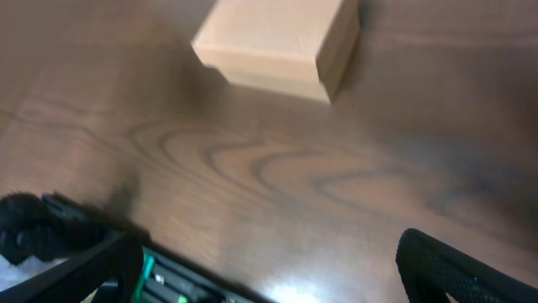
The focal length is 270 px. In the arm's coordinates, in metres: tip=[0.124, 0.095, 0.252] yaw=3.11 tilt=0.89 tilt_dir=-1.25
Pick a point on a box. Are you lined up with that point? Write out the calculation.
Box: at (277, 43)
Going straight down, the gripper lands at: (353, 258)
Error right in the picture ≈ -0.052 m
Error up in the picture ≈ 0.247 m
Picture right, in the arm's axes = (cos(yaw), sin(yaw)) = (cos(3.11), sin(3.11)) = (-1.000, 0.032)
Picture up, in the arm's axes = (-sin(yaw), cos(yaw)) = (-0.032, -1.000)
Move = error right × picture right + error up × picture up = -0.052 × (-1.000, 0.032) + 0.247 × (-0.032, -1.000) = (0.044, -0.249) m
Goal = tip + move = (0.124, 0.095) + (0.044, -0.249) = (0.168, -0.154) m
Length of the move = √(0.044² + (-0.249)²) = 0.253 m
Lined up (within 0.02 m)? 0.253 ≥ 0.02, so no
